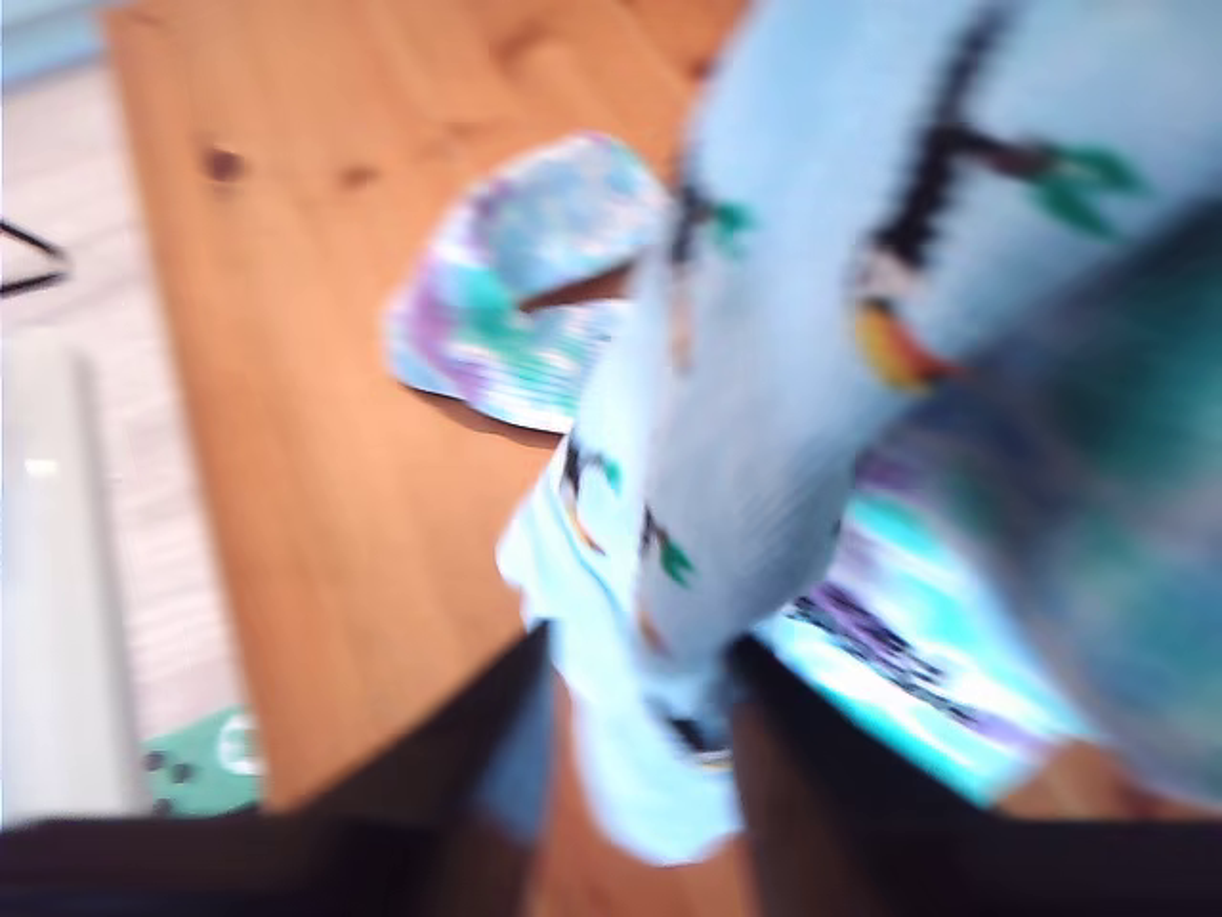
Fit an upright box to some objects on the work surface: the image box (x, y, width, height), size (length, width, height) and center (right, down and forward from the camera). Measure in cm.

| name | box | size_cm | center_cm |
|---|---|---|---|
| teal purple patterned cloth | [386, 134, 280, 298] | [15.8, 8.8, 6.2] | [-3.1, -9.7, 41.1] |

